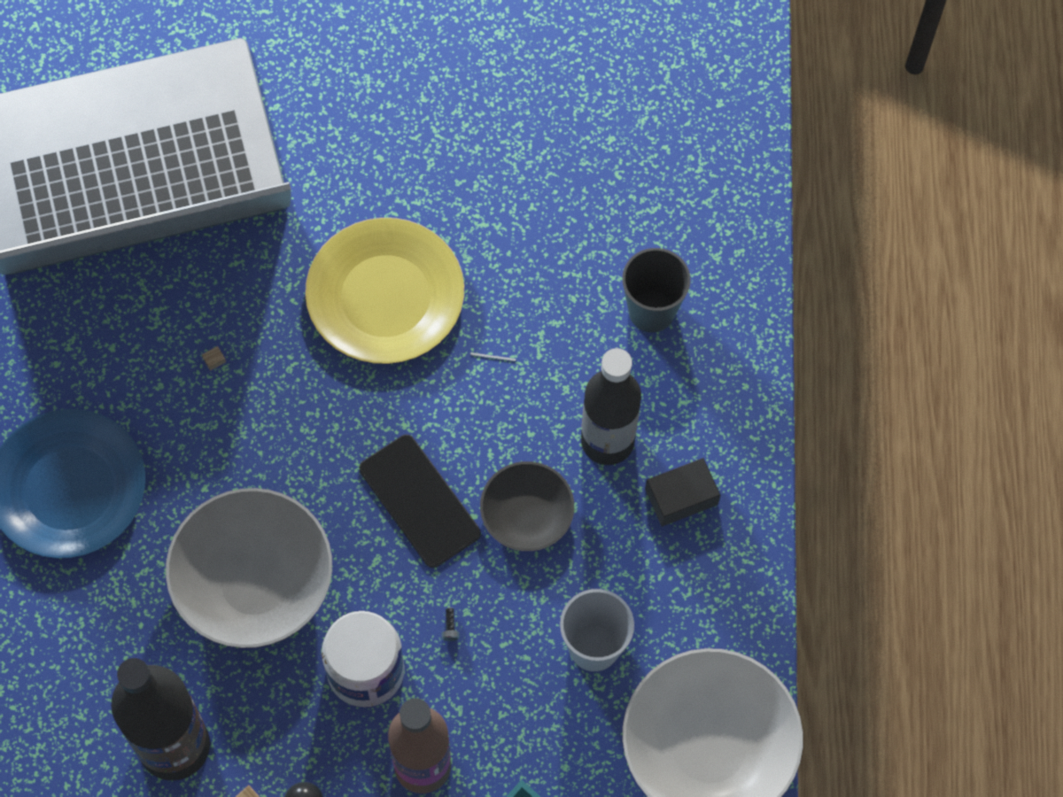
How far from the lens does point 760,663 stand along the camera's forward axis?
8.283 feet

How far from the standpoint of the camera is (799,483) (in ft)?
10.827

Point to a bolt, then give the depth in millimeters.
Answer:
[450, 626], 2577 millimeters

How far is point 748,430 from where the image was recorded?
2674mm

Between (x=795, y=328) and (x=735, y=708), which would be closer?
(x=735, y=708)

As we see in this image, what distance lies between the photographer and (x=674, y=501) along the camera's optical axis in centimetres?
260.7

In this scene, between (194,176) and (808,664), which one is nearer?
(194,176)

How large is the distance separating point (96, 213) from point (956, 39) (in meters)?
1.412

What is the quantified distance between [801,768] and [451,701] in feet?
2.489

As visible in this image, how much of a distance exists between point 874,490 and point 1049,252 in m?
0.444

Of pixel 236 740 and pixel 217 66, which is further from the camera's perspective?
pixel 217 66

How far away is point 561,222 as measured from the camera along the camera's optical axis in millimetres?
2762

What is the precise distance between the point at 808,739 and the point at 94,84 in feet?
4.089

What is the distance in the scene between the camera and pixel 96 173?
9.072 feet

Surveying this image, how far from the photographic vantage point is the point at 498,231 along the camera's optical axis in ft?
9.047

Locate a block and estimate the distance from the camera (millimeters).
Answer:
(682,491), 2611 millimeters

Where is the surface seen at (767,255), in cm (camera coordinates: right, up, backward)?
(26.9, 16.3, -275.0)

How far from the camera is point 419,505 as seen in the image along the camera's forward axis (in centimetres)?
263.1

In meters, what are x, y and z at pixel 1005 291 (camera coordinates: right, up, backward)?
(0.668, 0.150, -3.405)
